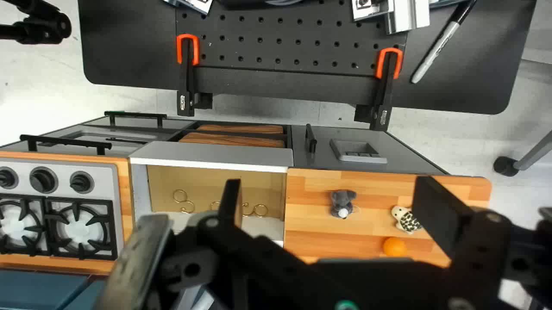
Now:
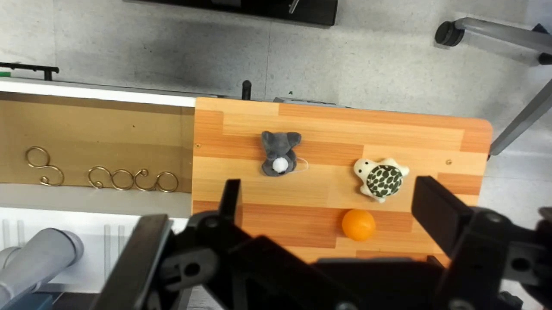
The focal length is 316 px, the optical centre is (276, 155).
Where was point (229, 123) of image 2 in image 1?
[308, 183]
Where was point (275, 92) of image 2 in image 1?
[327, 119]
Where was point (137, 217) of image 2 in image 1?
hidden
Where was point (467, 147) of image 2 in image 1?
[473, 197]
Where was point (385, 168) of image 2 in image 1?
[413, 214]
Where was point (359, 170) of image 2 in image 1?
[395, 214]
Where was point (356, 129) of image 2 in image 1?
[394, 186]
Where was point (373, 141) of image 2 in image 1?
[404, 193]
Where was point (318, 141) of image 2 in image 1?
[367, 193]
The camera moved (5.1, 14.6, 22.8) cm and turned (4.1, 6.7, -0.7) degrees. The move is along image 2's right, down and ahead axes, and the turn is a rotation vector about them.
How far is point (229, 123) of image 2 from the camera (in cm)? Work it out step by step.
Same point in image 1: (308, 183)
Lens distortion: small
Without the rotation = (308, 183) rotated by (-4.1, -6.7, 0.7) degrees = (271, 206)
Shift in y = 206 - 123 = 83 px
Pixels from centre = 206 - 155 = 51 px
Depth = (focal length * move down - pixels from centre * move ahead) / shift = (316 * 14.6 - 51 * 22.8) / 83 = (4613.6 - 1162.8) / 83 = 3450.8 / 83 = 41.6 cm
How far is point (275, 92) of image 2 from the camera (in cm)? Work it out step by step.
Same point in image 1: (327, 119)
Lens distortion: small
Without the rotation = (327, 119) rotated by (-4.1, -6.7, 0.7) degrees = (290, 142)
Shift in y = 142 - 92 = 50 px
Pixels from centre = 142 - 155 = -13 px
Depth = (focal length * move down - pixels from centre * move ahead) / shift = (316 * 14.6 - (-13) * 22.8) / 50 = (4613.6 - (-296.4)) / 50 = 4910 / 50 = 98.2 cm
